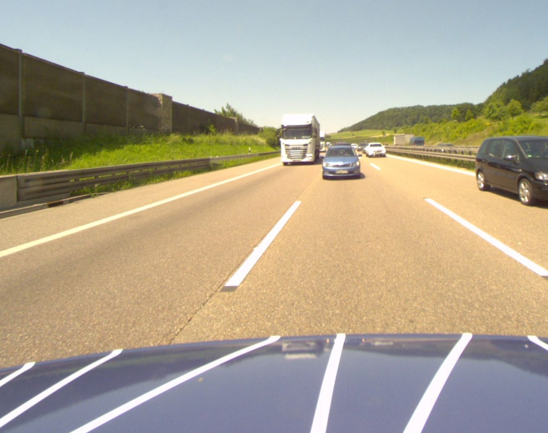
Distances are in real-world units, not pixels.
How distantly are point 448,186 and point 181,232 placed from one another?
9.09 meters

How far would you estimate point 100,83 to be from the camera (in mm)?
23806

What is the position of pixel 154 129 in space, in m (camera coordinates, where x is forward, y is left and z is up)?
(31.71, 9.38, 7.21)

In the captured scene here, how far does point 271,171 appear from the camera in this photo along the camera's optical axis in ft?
78.6

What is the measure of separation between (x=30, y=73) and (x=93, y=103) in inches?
208

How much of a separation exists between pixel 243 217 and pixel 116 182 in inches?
320

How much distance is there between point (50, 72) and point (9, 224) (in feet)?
41.4

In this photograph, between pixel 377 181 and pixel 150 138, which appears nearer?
pixel 377 181

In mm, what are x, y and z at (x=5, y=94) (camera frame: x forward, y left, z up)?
(16773, 10668, 5107)

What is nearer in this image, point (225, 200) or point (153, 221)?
point (153, 221)

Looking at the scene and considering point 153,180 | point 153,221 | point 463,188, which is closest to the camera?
point 153,221

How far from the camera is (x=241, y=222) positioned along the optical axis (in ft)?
28.4

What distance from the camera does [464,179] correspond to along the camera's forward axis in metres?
14.3

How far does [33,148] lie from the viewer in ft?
62.7

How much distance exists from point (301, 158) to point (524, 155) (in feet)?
61.5

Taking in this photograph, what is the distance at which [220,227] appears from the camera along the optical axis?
324 inches

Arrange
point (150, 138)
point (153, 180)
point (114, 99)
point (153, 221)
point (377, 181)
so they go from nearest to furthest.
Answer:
point (153, 221), point (377, 181), point (153, 180), point (114, 99), point (150, 138)

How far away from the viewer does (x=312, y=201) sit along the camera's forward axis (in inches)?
431

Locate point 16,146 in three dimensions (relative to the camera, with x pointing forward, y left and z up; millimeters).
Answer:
(17785, 10619, 3179)

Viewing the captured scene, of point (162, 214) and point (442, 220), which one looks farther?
point (162, 214)

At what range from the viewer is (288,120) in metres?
28.0

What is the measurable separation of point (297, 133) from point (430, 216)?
23.0m

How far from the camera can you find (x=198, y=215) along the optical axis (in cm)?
981
